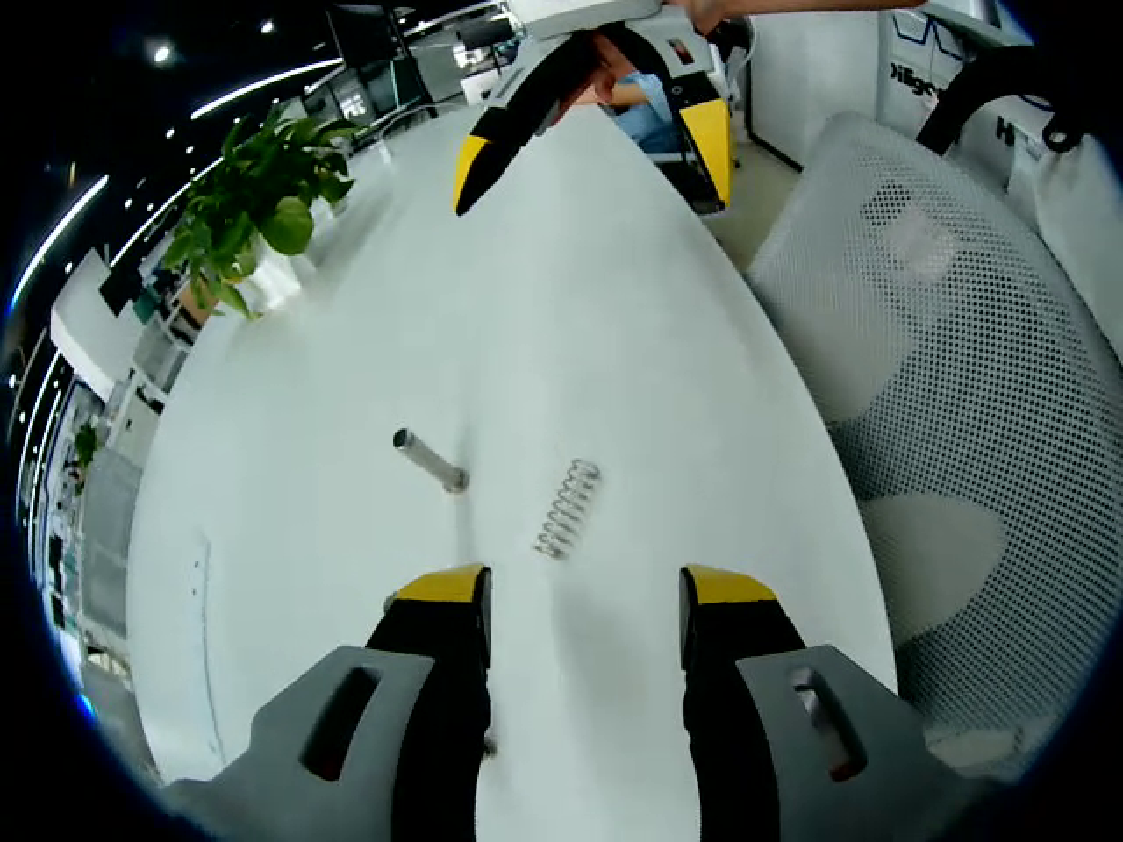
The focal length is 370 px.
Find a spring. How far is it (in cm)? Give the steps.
Position in the image: (574, 495)
Edge pixels: (549, 554), (588, 462)
Apparent size = sqrt((588 - 549)^2 + (554 - 462)^2) = 100 px
True size ≈ 5.4 cm
Depth = focal length * true size / apparent size = 370 * 5.4 / 100 = 20.0 cm
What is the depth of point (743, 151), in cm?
217.8
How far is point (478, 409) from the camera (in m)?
0.238
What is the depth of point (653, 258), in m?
0.284
